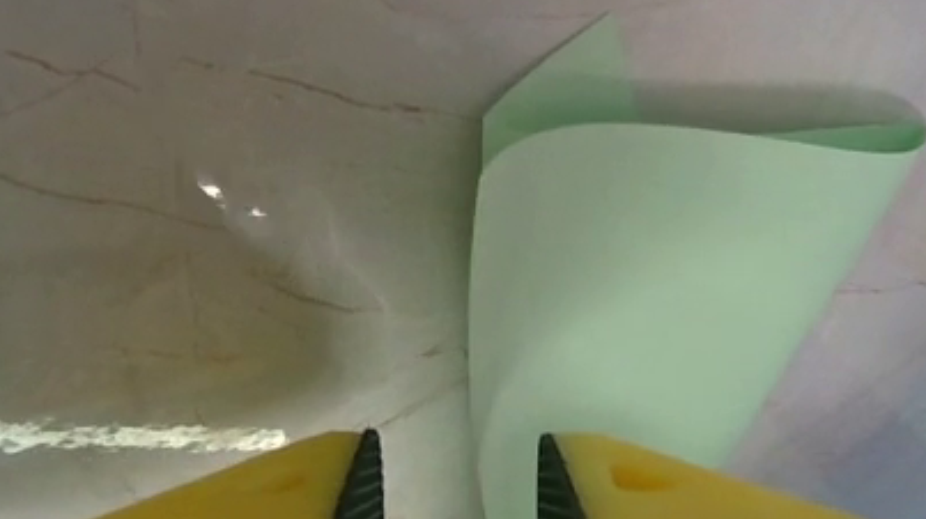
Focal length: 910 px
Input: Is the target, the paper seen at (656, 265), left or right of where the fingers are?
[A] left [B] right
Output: B
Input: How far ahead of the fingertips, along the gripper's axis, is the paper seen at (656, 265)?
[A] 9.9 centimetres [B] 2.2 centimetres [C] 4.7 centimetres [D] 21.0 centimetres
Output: B
